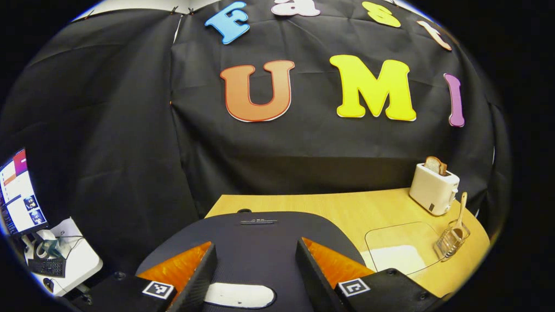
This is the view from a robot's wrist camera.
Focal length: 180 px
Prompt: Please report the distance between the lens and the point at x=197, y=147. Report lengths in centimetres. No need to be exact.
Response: It's about 73 centimetres away.

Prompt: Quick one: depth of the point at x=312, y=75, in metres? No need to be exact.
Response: About 0.60 metres.

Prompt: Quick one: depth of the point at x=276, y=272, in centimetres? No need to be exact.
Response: The point at x=276, y=272 sits about 12 centimetres away.

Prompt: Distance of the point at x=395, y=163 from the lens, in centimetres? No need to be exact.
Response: The point at x=395, y=163 sits about 60 centimetres away.

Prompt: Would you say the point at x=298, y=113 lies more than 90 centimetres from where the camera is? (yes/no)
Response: no

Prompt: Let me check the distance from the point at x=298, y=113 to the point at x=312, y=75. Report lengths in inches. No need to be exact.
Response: About 7 inches apart.

